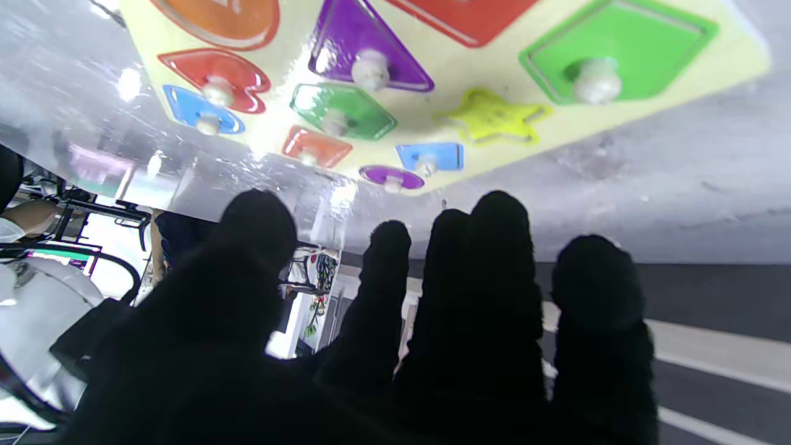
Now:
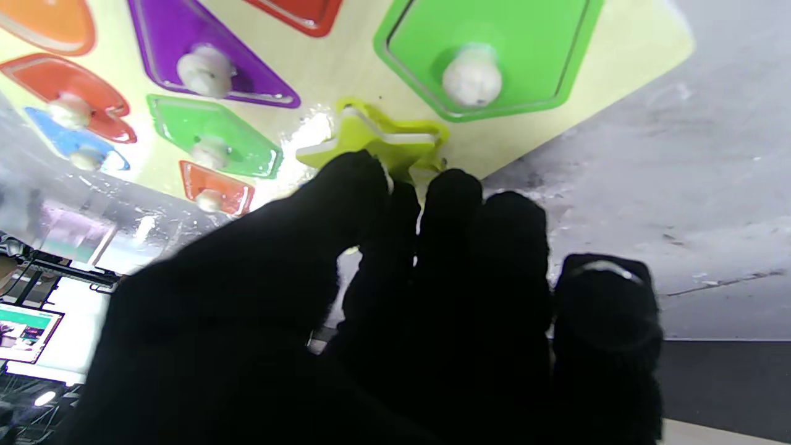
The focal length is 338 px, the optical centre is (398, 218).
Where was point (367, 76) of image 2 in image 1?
[502, 73]
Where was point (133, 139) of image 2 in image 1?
[261, 111]
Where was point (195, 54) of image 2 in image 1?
[366, 58]
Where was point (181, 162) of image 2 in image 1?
[294, 127]
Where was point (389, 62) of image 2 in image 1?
[526, 66]
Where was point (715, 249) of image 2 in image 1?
[742, 193]
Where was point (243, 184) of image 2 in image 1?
[344, 144]
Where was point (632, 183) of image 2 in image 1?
[689, 147]
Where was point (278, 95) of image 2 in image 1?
[417, 84]
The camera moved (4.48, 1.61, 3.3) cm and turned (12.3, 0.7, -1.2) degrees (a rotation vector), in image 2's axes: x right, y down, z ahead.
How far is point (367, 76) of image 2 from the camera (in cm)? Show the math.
Same point in image 1: (502, 73)
Lens distortion: small
With the camera's turn undone = (502, 73) rotated by (-12.3, -0.7, 1.2) degrees = (493, 155)
Disparity in x = 493 - 367 = 126 px
Pixels from centre = 493 - 398 = 95 px
Depth = (focal length * move right - pixels from centre * move ahead) / disparity = (338 * 4.48 - 95 * 3.3) / 126 = (1514.24 - 313.5) / 126 = 1200.74 / 126 = 9.5 cm
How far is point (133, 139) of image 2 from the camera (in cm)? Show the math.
Same point in image 1: (261, 111)
Lens distortion: small
With the camera's turn undone = (261, 111) rotated by (-12.3, -0.7, 1.2) degrees = (264, 184)
Disparity in x = 264 - 133 = 131 px
Pixels from centre = 264 - 398 = -134 px
Depth = (focal length * move right - pixels from centre * move ahead) / disparity = (338 * 4.48 - (-134) * 3.3) / 131 = (1514.24 - (-442.2)) / 131 = 1956.44 / 131 = 14.9 cm
